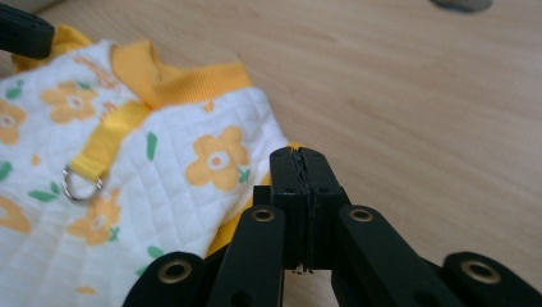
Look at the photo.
Camera distance of point (399, 137)? Measure in centimeters. Return JSON.
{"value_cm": 15.5}

what is distance of the dress @ (129, 173) to the camera
Measure in centimeters. Return JSON.
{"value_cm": 13.7}

Need depth of point (37, 151) from the camera. Measure in centimeters. Return JSON.
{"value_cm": 14.7}

If I drew a straight line from point (28, 239) to the dress @ (129, 173), how long would it be? Measure in centimeters. Return JSON.
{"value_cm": 5.3}

Would point (28, 239) be more than 20 centimetres from the camera in this shot? Return JSON.
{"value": false}

